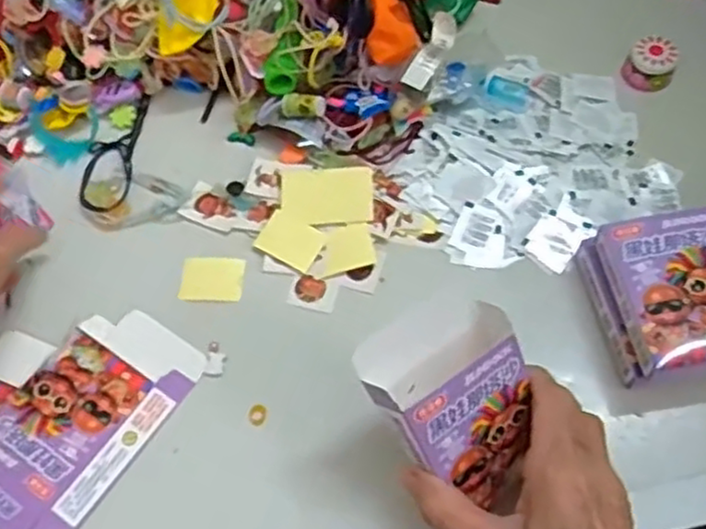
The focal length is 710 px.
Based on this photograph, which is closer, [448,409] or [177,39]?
[448,409]

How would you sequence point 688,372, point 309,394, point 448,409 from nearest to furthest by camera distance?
1. point 448,409
2. point 688,372
3. point 309,394

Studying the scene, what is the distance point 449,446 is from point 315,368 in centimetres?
11.6

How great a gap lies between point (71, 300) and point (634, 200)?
14.62 inches

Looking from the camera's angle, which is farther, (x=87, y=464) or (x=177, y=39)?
(x=177, y=39)

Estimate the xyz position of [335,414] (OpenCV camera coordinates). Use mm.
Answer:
(-11, 88, 418)

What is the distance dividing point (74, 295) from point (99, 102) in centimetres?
14.9

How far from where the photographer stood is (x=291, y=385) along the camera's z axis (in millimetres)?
427

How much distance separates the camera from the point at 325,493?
40.0 centimetres

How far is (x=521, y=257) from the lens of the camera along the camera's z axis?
45.6 centimetres

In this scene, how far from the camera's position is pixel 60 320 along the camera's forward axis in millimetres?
451

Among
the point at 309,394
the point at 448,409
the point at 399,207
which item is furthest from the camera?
the point at 399,207

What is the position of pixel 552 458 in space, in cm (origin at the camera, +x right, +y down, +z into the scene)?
(9.0, 8.7, 32.1)

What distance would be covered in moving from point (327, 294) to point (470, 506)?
6.56 inches

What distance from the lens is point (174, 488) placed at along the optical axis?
405 mm

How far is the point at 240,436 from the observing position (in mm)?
416

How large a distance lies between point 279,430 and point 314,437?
0.021 metres

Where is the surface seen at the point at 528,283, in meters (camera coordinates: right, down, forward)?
(0.111, 0.012, 0.450)

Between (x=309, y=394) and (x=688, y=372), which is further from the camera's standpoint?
(x=309, y=394)

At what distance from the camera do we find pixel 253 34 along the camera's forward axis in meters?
0.492

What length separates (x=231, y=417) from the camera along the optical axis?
42.0 centimetres

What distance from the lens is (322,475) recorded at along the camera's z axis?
0.405m

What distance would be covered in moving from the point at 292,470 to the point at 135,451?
0.092 m
